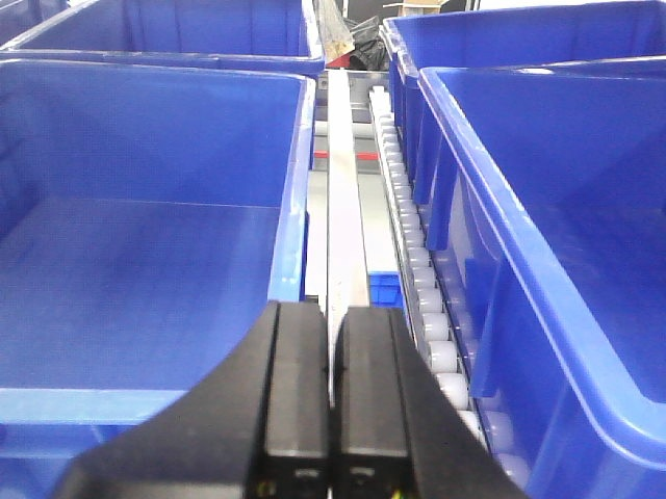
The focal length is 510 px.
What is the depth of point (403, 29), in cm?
80.5
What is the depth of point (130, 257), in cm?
50.9
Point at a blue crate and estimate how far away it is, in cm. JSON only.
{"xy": [257, 35], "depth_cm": 103.1}
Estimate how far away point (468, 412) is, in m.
0.390
